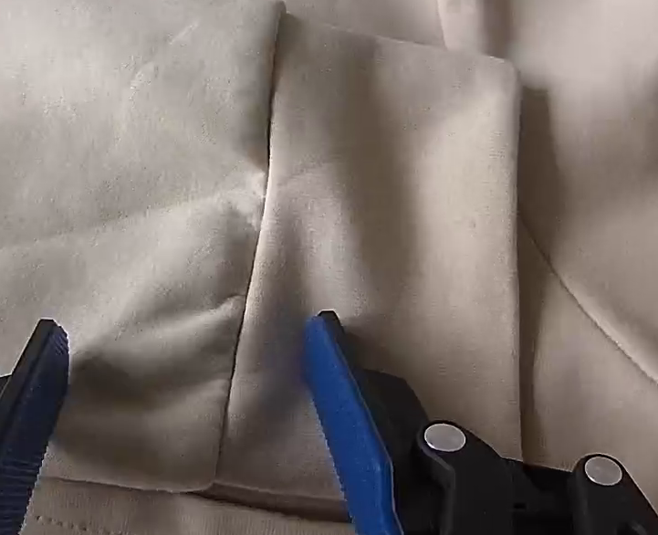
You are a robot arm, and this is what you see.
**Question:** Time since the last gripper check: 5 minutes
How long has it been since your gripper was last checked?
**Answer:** It has been 5 minutes since my gripper was last checked.

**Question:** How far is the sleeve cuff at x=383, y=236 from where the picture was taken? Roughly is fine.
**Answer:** 12 cm

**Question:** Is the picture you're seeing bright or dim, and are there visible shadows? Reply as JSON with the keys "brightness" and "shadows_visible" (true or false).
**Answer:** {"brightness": "dim", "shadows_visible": true}

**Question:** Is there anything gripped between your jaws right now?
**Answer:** No, my jaws are open over the fabric and aren't gripping anything.

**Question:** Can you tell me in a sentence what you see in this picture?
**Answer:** I see folded beige fabric with seams, which looks like part of a garment, with my open blue-and-black gripper jaws in front of it.

